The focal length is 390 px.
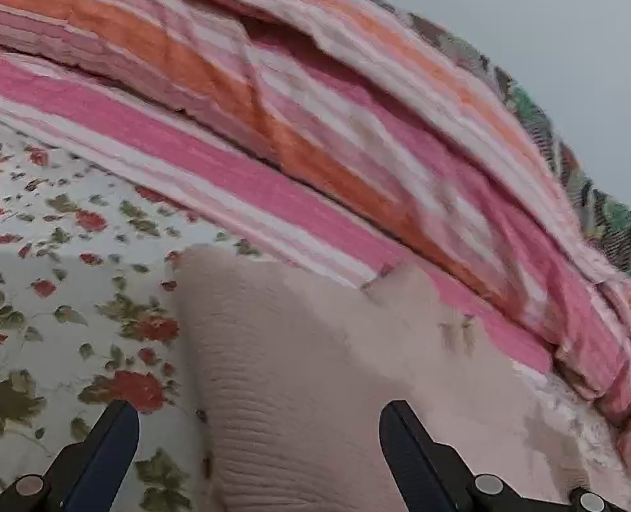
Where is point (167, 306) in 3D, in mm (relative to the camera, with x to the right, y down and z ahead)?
(-71, 24, 179)

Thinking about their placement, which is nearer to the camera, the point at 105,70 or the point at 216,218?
the point at 216,218

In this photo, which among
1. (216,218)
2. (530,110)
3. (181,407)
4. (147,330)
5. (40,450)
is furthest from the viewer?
(530,110)

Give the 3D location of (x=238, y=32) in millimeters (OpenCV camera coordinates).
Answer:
(-59, -195, 294)

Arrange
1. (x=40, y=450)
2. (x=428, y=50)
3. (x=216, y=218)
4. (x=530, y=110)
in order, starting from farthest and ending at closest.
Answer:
(x=530, y=110) → (x=428, y=50) → (x=216, y=218) → (x=40, y=450)

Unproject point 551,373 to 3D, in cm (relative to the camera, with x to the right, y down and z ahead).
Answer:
(36.5, 16.3, 50.0)

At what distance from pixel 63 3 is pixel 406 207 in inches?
14.89

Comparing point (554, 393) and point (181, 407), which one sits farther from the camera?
point (554, 393)

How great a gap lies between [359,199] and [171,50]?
0.707 ft

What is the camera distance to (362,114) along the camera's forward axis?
0.329 m

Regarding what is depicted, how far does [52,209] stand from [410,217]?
302mm

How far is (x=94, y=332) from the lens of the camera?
13.9cm

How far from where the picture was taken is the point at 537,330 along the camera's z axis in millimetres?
446

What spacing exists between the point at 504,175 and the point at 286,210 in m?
0.223

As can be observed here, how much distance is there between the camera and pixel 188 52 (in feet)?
0.944

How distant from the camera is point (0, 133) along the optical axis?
20.0 cm

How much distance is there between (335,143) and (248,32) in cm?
12.6

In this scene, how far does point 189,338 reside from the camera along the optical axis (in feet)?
0.564

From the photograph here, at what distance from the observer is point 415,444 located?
0.087 metres

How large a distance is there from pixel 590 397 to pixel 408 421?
0.632 m

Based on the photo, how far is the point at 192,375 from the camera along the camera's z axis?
0.155 m

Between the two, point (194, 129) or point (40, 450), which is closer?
point (40, 450)

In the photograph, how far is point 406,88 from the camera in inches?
12.60
